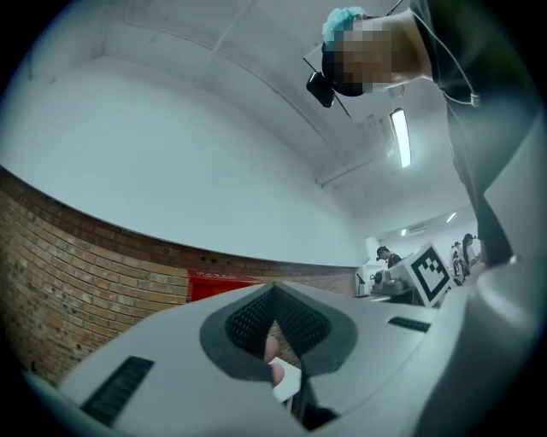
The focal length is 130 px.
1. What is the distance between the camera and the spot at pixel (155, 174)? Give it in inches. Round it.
The camera is 24 inches from the spot at pixel (155, 174).
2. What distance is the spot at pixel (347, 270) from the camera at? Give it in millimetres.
Close to 2386 millimetres.
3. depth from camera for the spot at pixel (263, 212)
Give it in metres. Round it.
The spot at pixel (263, 212) sits about 1.13 metres away.
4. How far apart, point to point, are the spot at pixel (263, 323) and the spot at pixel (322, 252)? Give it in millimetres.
About 1702 millimetres.
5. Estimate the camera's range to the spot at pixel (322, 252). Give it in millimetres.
Estimated at 1603 millimetres.
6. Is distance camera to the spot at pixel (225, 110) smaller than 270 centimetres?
Yes.
